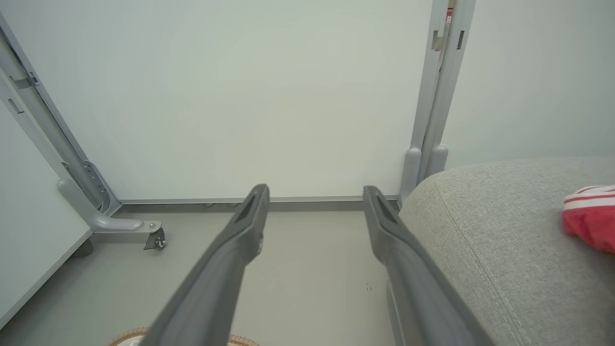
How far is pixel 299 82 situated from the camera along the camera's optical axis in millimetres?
532

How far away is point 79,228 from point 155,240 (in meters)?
0.210

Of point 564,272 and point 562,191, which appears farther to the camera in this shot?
point 562,191

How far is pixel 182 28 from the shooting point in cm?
48.4

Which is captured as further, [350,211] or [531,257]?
[350,211]

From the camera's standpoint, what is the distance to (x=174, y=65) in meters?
0.527

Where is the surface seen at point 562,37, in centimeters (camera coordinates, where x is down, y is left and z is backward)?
(-27.1, -51.3, -44.1)

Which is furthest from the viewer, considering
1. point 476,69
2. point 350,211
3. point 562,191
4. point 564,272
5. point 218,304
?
point 350,211

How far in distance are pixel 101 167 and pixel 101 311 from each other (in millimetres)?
407

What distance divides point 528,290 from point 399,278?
0.706 ft

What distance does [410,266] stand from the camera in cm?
6.9

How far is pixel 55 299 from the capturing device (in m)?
0.579

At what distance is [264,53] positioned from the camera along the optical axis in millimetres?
502

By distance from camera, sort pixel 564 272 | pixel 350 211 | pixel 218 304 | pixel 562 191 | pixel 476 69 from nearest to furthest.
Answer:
pixel 218 304
pixel 564 272
pixel 562 191
pixel 476 69
pixel 350 211

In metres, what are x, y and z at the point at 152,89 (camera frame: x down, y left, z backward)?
(-0.200, 0.374, -0.562)

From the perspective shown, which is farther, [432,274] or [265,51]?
[265,51]

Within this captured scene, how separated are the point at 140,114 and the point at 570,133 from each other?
108.0 centimetres

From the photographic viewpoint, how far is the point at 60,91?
0.575m

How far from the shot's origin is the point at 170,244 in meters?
0.704

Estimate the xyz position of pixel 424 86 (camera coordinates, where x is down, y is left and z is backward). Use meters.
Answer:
(-0.191, -0.263, -0.522)

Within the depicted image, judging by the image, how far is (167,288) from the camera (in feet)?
1.923

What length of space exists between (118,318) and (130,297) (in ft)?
0.174

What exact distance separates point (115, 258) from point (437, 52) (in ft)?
3.267
